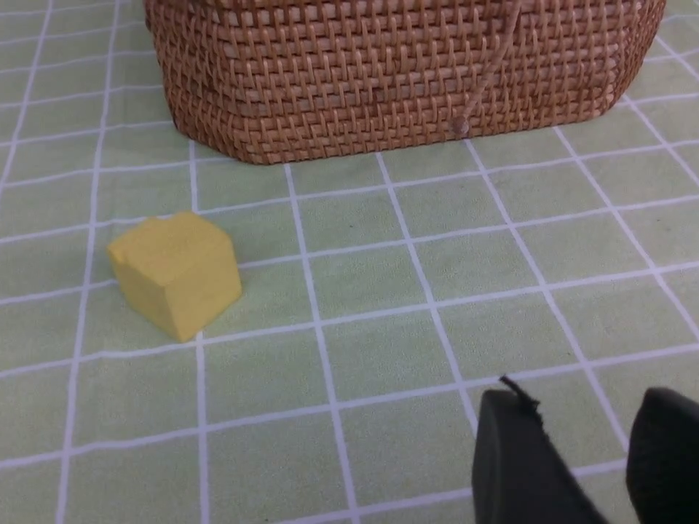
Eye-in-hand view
Is the surface at [388, 380] further away from the camera than the surface at [102, 43]?
No
Is the surface at [647, 495] further away from the camera than the surface at [360, 450]?
No
Is the surface at [179, 374] further away from the camera than the surface at [573, 212]?
No
How far does the surface at [323, 279] lie from the point of view of this shot?
28.3 cm
If you stretched a string from the surface at [179, 374] straight to the surface at [647, 495], how long would it be?
17.9 cm
